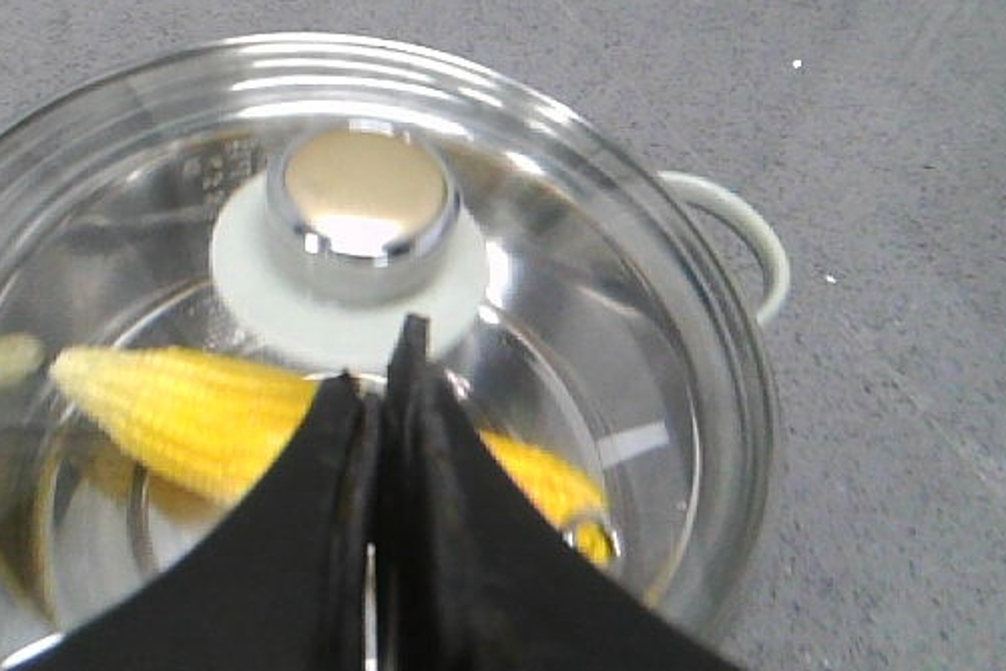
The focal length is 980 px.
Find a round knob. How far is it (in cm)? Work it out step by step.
Location: (364, 201)
Endpoints: (270, 215), (456, 215)
Size in pixels = 456 - 270 = 186 px
Physical size ~ 4.2 cm
Depth = focal length * physical size / size in pixels = 980 * 4.2 / 186 = 22.1 cm
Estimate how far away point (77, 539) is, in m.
0.284
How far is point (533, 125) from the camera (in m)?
0.332
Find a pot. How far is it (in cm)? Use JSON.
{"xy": [133, 217], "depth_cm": 32.6}
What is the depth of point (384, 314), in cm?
22.9
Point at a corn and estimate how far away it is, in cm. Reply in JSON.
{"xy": [203, 418], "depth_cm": 30.2}
